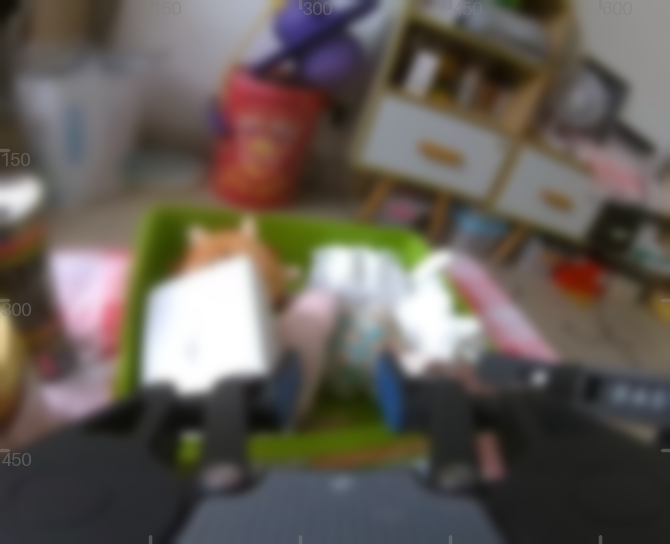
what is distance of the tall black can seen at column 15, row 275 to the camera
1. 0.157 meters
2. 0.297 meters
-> 1
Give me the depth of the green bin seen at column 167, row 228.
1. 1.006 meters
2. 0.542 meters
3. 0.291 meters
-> 3
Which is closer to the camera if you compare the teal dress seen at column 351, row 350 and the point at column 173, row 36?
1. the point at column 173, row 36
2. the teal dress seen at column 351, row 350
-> 2
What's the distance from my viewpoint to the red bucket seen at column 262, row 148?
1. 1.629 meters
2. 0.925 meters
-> 2
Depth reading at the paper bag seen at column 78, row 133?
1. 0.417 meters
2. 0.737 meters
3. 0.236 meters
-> 2
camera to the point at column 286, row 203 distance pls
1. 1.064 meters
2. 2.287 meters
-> 1
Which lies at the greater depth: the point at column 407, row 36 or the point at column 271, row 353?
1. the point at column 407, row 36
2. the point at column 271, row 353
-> 1
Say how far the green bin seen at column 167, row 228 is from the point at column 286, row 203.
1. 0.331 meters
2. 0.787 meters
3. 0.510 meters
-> 2
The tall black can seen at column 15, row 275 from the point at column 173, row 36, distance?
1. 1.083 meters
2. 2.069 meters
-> 1
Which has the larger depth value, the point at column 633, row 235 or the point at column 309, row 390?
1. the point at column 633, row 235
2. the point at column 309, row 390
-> 1
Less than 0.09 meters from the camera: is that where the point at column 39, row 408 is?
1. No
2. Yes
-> 1
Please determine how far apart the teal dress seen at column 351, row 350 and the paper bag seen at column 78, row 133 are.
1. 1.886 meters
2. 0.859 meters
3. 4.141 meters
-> 2
